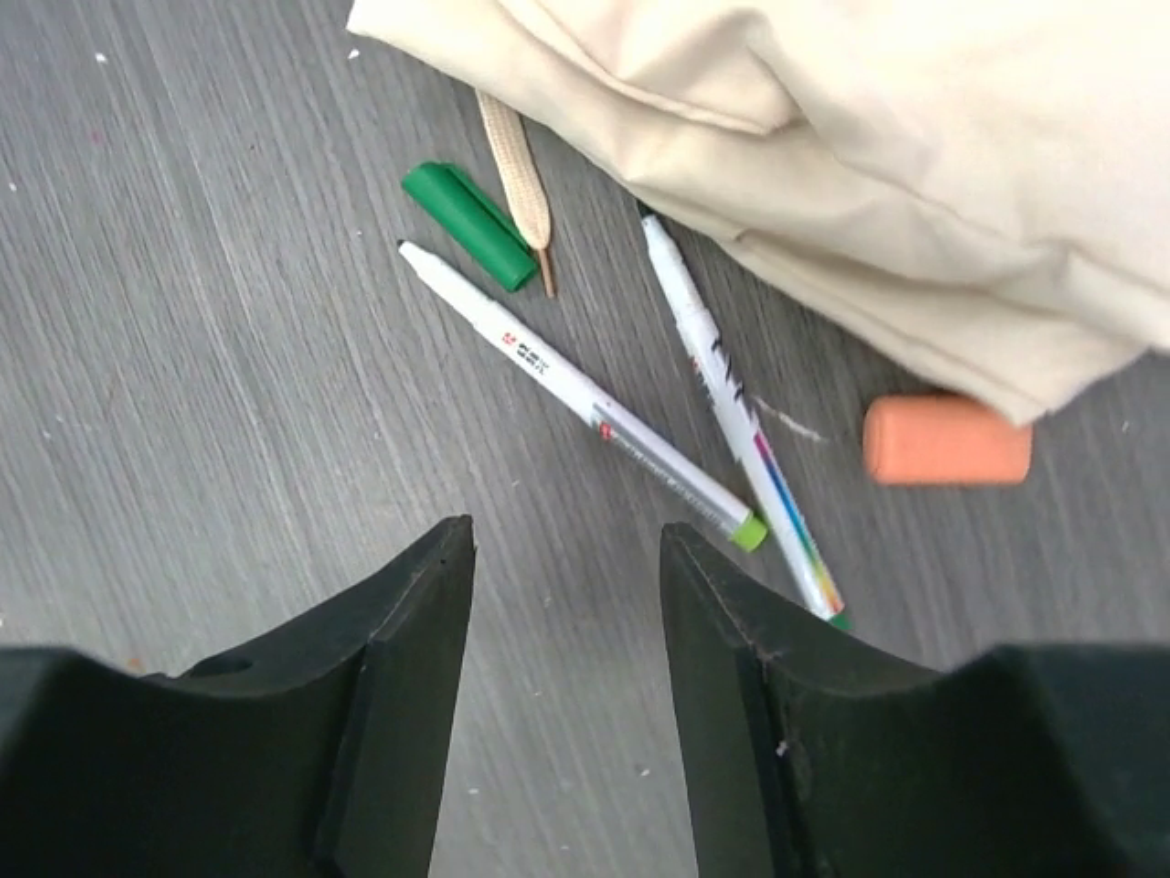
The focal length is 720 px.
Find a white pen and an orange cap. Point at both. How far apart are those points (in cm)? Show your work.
White pen: pixel (494, 321), depth: about 19.7 cm
Orange cap: pixel (924, 439), depth: about 18.7 cm
Offset in the image plane: about 11.8 cm
Depth offset = 19.7 - 18.7 = 1.0 cm
Distance = sqrt(offset in the image plane^2 + depth offset^2) = sqrt(11.8^2 + 1.0^2) = 11.8 cm
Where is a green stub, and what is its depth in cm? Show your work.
Position in the image: (445, 191)
Opposite edges: (419, 166), (530, 277)
Apparent size = sqrt((530 - 419)^2 + (277 - 166)^2) = 157 px
Physical size: about 4.2 cm
Depth = focal length * physical size / apparent size = 720 * 4.2 / 157 = 19.3 cm
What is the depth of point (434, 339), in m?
0.207
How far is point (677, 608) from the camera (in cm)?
12.1
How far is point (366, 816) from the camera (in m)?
0.074
